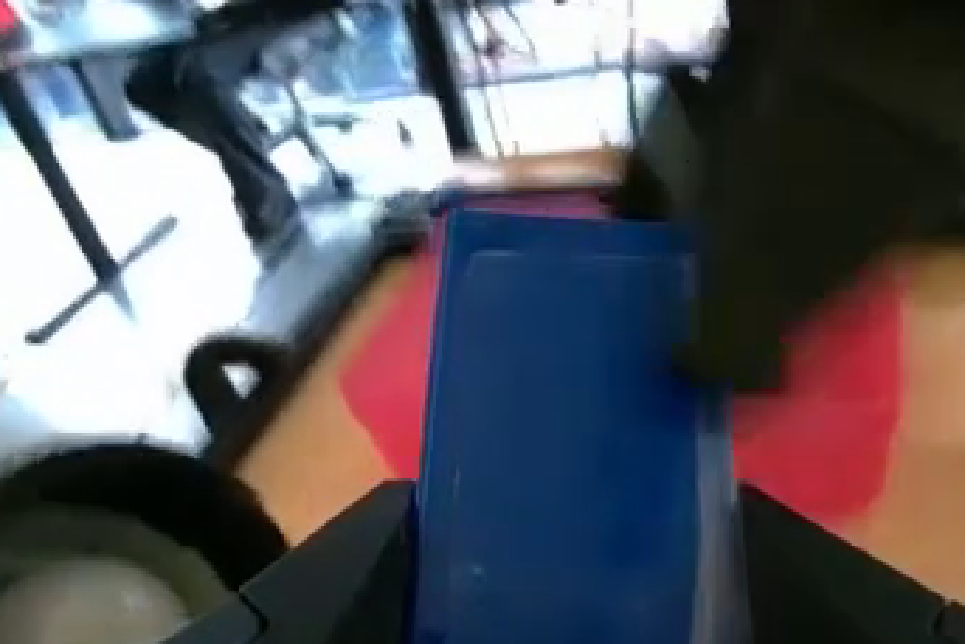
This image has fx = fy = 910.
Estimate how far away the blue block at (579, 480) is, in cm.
9.7
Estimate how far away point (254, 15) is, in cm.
196.2
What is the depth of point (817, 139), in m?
0.10
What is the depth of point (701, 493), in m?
0.10
